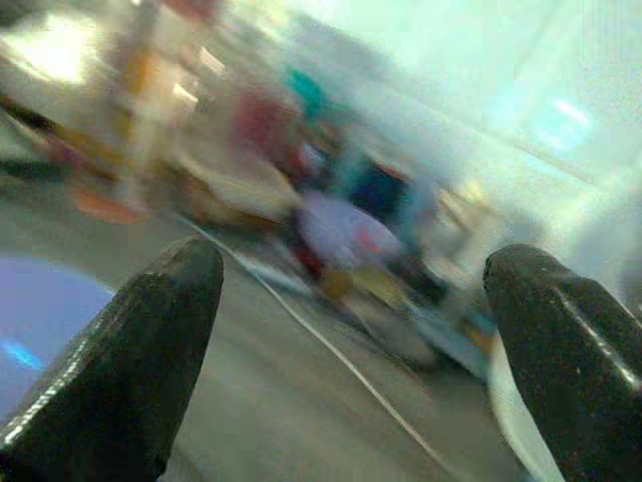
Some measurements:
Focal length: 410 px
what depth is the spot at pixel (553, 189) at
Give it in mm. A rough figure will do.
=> Depth: 545 mm.
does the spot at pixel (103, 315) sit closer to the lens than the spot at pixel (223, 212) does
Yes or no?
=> yes
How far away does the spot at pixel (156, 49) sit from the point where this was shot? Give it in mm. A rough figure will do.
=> It's 347 mm away.
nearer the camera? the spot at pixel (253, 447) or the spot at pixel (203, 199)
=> The spot at pixel (253, 447).
